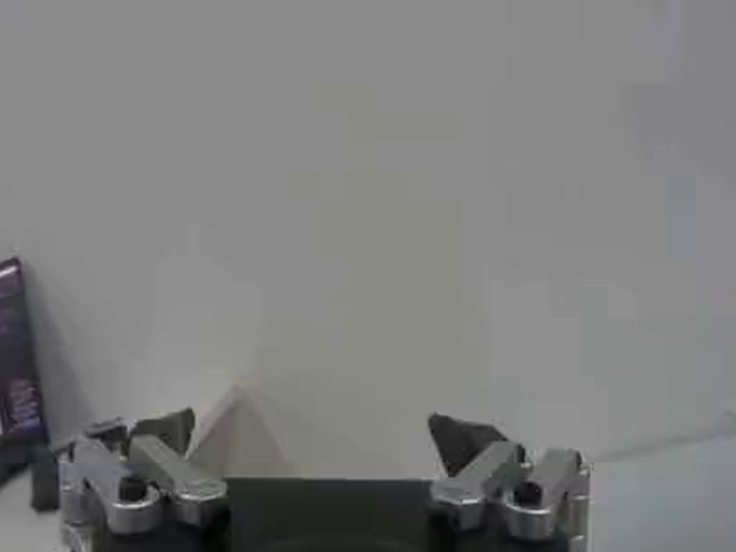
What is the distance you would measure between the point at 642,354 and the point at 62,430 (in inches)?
29.05

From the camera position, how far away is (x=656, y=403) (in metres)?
0.70

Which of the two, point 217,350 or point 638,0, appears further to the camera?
point 217,350

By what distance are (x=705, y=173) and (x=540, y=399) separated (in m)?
0.29

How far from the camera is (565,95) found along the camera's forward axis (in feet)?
2.17

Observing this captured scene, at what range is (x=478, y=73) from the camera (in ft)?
2.20

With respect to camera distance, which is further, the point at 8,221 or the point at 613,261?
the point at 8,221

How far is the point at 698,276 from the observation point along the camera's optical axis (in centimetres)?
67.6

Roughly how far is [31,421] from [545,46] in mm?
757

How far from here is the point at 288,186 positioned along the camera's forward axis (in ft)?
2.35

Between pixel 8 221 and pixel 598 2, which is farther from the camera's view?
pixel 8 221

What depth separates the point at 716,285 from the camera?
0.68 metres

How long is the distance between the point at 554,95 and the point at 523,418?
0.36 metres

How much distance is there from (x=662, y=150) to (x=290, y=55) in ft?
1.35

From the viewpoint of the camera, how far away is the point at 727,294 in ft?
2.21

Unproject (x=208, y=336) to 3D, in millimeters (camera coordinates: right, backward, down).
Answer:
(-207, -755, 78)

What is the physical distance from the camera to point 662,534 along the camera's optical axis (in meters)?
0.57

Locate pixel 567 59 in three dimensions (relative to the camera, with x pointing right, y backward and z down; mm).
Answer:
(204, -657, -226)

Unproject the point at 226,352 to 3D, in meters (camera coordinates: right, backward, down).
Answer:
(-0.183, -0.756, 0.098)

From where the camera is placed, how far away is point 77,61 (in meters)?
0.73

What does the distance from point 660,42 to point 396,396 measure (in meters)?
0.47
